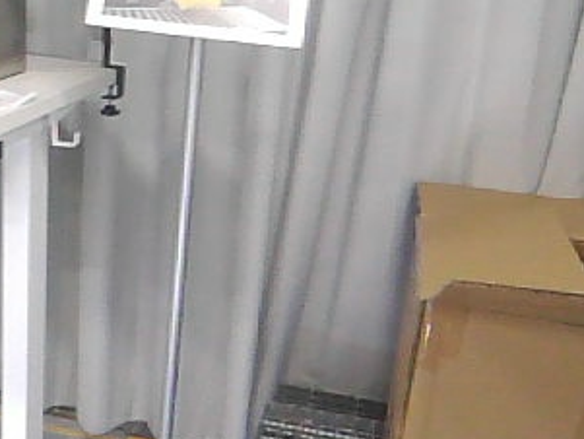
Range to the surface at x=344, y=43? Its depth is about 1.79 m.
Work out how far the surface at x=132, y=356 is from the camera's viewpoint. Its depth is about 2.03 m.
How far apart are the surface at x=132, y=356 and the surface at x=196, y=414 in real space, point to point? I get 0.19 m.
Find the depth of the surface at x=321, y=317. Depth: 2.01 m.
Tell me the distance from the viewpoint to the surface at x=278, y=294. About 1.94 m from the camera.
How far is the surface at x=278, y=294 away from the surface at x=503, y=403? They're about 0.71 m apart.
